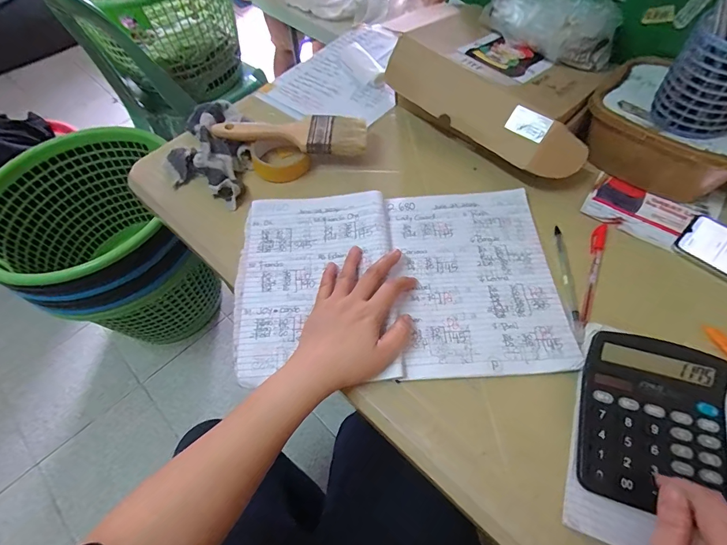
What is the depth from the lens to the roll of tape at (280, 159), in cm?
56.6
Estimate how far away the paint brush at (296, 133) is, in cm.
55.7
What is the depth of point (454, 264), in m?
0.451
